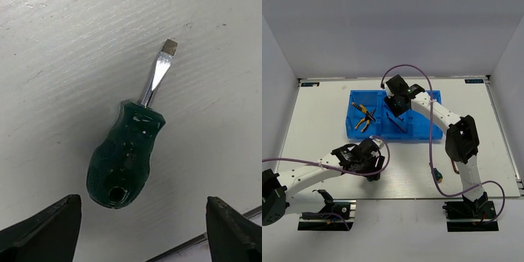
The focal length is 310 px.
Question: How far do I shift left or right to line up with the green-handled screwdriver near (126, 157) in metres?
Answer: Maybe 0.009 metres left.

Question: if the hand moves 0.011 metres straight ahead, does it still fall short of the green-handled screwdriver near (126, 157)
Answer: Yes.

